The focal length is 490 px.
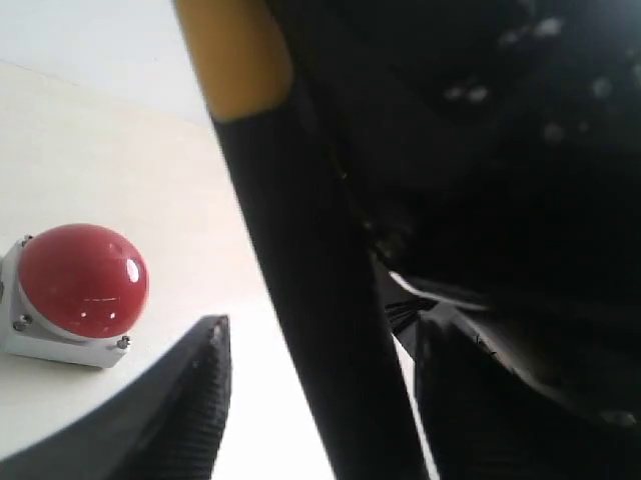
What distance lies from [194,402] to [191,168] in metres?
0.69

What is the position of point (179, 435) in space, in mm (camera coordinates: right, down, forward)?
(-23, 35, 81)

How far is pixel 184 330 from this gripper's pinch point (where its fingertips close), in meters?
0.38

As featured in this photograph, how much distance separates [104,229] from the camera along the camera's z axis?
1.188ft

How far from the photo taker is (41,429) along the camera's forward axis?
11.92 inches

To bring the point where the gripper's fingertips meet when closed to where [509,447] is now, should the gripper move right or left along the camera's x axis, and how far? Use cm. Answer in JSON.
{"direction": "right", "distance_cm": 2.4}

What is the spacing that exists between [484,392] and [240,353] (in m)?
0.46

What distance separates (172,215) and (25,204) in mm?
192

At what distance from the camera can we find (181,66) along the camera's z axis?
29.67 inches

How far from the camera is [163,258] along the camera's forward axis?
527 mm

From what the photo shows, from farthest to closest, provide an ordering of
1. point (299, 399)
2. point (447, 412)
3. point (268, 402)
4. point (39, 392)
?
point (299, 399)
point (268, 402)
point (39, 392)
point (447, 412)

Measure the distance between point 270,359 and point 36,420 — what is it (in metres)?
0.27

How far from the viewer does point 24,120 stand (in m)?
0.52

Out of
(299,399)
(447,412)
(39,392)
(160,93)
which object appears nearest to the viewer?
(447,412)

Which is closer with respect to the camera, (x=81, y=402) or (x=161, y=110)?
(x=81, y=402)

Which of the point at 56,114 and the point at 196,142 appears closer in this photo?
the point at 56,114

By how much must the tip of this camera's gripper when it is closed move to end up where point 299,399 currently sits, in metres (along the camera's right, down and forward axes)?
(-0.022, 0.166, 0.417)

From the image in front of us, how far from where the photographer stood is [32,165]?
47.5cm

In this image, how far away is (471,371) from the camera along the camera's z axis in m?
0.09

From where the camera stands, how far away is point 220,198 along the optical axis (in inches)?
29.67

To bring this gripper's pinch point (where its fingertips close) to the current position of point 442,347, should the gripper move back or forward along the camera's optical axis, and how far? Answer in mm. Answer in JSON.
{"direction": "back", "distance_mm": 22}

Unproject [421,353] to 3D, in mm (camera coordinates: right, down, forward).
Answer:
(23, 31, 111)

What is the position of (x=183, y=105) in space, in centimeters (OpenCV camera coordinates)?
(-22.7, -18.8, 83.2)

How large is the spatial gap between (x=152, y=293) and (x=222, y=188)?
334mm

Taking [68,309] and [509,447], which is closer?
[509,447]

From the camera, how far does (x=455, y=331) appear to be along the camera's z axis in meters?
0.10

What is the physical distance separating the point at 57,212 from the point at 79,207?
1.17 inches
